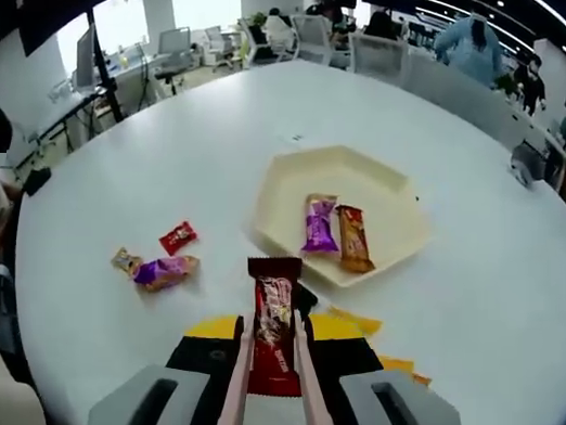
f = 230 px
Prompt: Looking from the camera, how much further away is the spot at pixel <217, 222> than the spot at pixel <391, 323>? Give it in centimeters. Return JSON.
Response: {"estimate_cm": 8.1}

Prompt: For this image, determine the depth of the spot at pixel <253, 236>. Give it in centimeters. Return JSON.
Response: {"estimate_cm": 25.9}

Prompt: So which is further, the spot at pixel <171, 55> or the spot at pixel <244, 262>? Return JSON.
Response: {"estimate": "spot at pixel <171, 55>"}

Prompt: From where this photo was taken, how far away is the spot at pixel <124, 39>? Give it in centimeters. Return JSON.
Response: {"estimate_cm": 257.2}

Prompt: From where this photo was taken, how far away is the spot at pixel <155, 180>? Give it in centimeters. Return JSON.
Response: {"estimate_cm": 32.5}

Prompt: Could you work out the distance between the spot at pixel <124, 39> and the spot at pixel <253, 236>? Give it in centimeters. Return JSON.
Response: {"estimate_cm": 496.8}

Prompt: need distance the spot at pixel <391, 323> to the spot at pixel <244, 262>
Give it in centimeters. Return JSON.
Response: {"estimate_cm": 16.6}

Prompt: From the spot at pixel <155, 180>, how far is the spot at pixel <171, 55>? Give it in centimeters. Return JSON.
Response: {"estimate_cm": 248.5}

